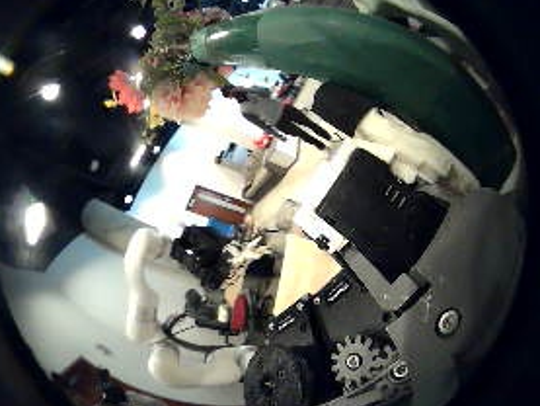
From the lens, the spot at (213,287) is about 9.3in away.
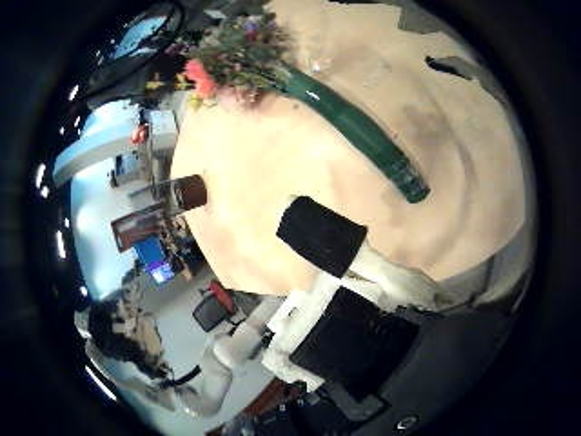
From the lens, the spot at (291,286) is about 13.8in away.
